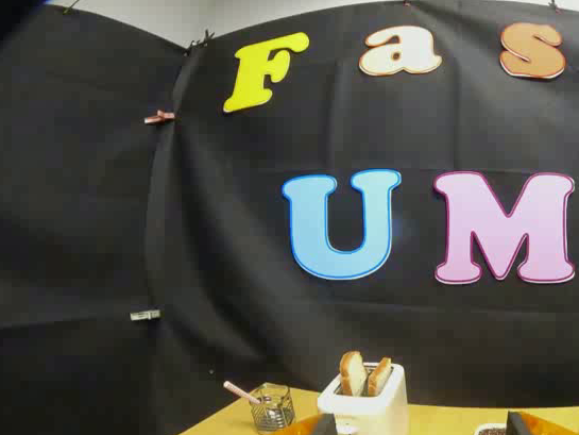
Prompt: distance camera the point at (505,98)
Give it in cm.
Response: 77.7 centimeters

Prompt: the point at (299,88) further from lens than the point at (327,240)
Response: yes

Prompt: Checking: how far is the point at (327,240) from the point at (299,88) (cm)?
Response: 55.6 centimeters

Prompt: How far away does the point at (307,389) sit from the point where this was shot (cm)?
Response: 86.3 centimeters

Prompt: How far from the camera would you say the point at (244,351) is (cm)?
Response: 95.8 centimeters

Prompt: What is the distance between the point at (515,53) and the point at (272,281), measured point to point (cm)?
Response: 104.6 centimeters

